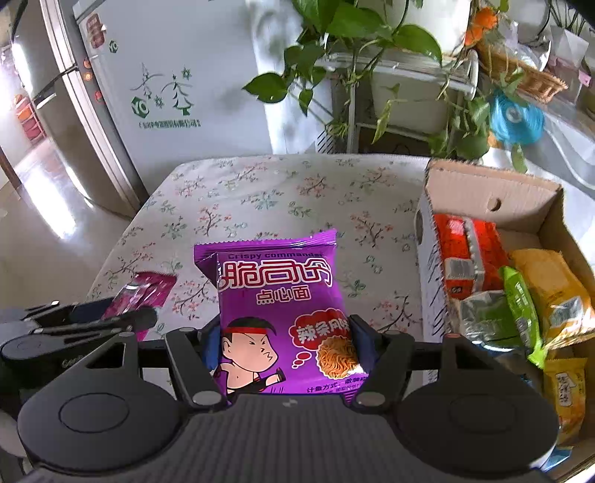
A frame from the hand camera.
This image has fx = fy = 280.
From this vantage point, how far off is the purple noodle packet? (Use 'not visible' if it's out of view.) The camera is 0.118 m from the purple noodle packet.
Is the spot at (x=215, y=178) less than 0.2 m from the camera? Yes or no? no
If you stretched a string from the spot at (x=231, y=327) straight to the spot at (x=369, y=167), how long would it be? Close to 0.360 m.
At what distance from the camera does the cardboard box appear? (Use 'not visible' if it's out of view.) I'd say 0.237 m.
